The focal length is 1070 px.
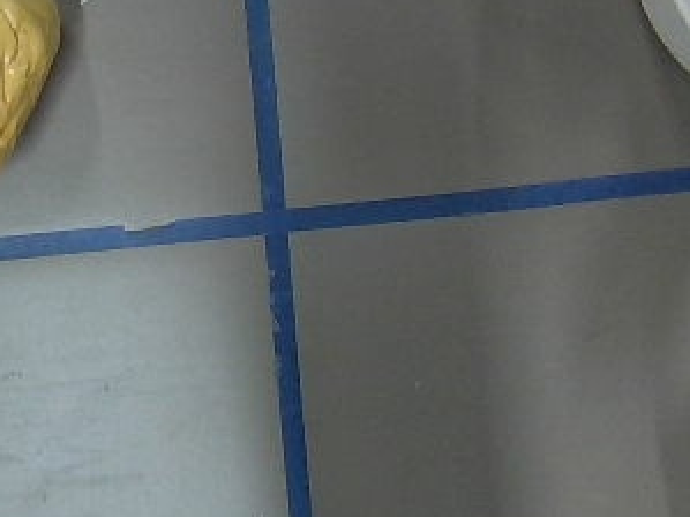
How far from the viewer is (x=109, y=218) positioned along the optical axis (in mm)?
435

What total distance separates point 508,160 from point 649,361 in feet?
0.341

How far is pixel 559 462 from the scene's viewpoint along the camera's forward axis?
18.25 inches

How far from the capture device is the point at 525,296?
45.7cm

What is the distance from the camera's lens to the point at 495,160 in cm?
45.1

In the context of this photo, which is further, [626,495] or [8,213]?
[626,495]

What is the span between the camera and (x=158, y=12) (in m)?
0.430

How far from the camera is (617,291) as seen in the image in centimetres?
46.1

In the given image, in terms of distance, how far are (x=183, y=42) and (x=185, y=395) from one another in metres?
0.146

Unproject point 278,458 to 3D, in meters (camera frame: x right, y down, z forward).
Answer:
(-0.028, 0.085, 0.451)

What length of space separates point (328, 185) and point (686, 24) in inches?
5.77

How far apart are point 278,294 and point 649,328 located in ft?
0.512

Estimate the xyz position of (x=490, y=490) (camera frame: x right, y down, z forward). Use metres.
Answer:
(0.061, 0.099, 0.461)

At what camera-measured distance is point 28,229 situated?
1.418 feet

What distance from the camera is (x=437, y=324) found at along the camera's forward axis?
1.490ft

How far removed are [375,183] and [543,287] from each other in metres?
0.083

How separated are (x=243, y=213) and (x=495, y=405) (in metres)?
0.133

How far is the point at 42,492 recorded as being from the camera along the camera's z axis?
441 millimetres

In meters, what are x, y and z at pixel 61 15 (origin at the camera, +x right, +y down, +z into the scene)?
(-0.115, -0.099, 0.426)
